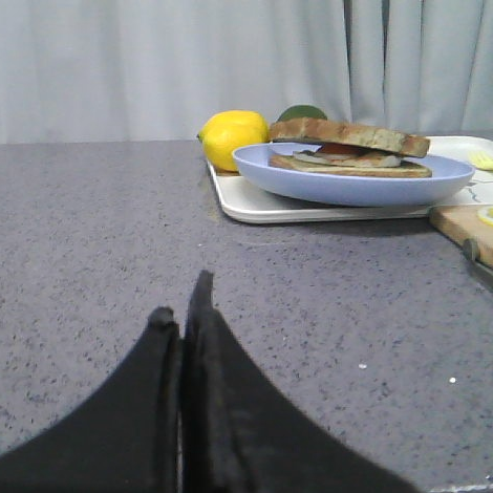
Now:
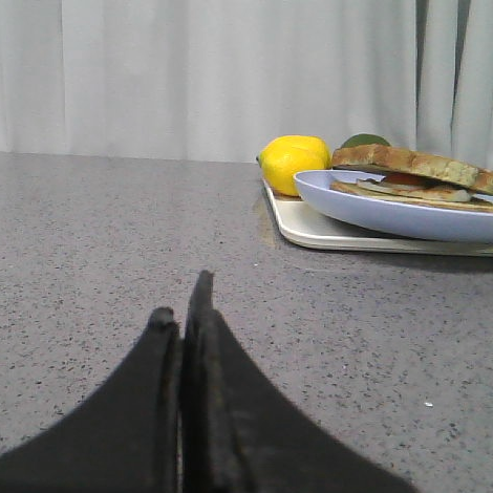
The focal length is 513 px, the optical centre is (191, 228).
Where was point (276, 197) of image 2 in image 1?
[218, 174]
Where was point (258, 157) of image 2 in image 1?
[199, 135]
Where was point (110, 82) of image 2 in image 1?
[43, 66]
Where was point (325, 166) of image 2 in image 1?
[264, 139]
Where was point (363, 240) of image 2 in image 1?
[301, 212]
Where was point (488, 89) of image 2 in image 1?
[415, 53]
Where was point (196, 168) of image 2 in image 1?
[139, 149]
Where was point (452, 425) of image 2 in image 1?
[384, 384]
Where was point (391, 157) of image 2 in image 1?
[322, 130]
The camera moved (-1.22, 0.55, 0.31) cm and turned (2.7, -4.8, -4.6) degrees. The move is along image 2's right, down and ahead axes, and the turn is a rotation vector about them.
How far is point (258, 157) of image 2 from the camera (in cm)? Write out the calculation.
Same point in image 1: (199, 135)
Lens distortion: small
Without the rotation = (199, 135) rotated by (-2.7, 4.8, 4.6) degrees = (248, 162)
Parallax in x = 248 - 258 = -10 px
Pixels from centre = 248 - 191 = 57 px
Depth = (focal length × move right - pixels from centre × move ahead) / parallax = (513 × (-1.22) - 57 × 0.31) / (-10) = (-625.86 - 17.67) / (-10) = -643.53 / (-10) = 64.4 cm
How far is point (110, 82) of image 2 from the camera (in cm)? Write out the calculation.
Same point in image 1: (43, 66)
Lens distortion: small
Without the rotation = (43, 66) rotated by (-2.7, 4.8, 4.6) degrees = (102, 86)
Parallax in x = 102 - 110 = -8 px, too small to triangulate
Estimated depth ≈ 74.8 cm
